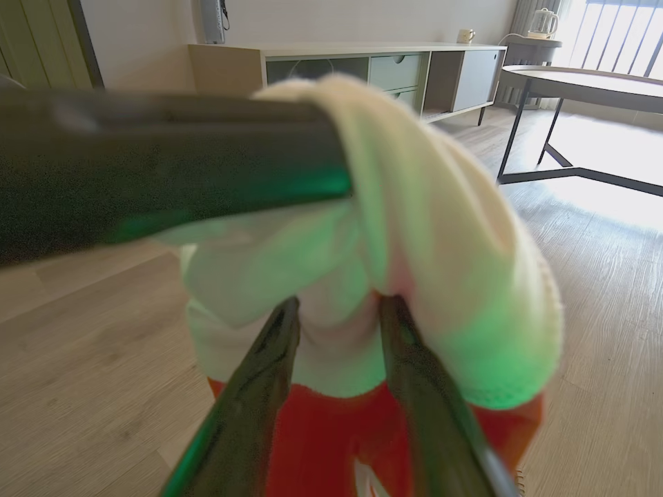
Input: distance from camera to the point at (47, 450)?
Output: Looks like 56.4cm.
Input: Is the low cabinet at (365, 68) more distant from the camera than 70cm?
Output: Yes.
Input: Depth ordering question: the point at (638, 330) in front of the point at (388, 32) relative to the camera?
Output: Yes.
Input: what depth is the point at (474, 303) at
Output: Roughly 7.5cm from the viewpoint.
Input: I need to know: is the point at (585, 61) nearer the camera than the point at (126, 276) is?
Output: No.
